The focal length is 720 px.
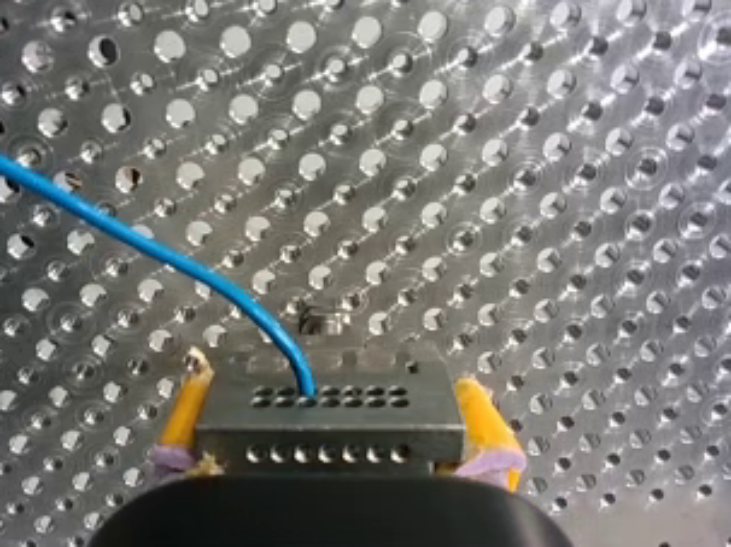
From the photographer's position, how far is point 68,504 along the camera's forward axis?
288 mm

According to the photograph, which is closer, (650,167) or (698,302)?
(650,167)

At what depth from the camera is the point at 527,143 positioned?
24.2 centimetres

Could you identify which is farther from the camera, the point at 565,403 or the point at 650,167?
the point at 565,403

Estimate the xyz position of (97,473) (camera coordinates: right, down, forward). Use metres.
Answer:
(-0.106, 0.079, 0.281)

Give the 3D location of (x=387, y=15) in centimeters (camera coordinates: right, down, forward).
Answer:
(0.6, -7.8, 22.3)

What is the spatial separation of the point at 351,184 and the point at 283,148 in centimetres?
2.5

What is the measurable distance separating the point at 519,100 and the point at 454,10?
0.04 m

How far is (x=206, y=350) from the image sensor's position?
264 millimetres

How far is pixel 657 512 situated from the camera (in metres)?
0.31

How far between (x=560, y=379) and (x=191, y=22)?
0.18m

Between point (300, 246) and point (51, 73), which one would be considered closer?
point (51, 73)

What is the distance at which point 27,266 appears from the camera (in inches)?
9.64

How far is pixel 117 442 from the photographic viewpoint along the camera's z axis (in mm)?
276

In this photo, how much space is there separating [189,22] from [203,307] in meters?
0.10

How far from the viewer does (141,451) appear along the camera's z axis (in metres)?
0.28

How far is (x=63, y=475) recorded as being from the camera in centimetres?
28.0

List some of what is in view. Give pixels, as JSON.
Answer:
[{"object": "connector", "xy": [329, 444]}]
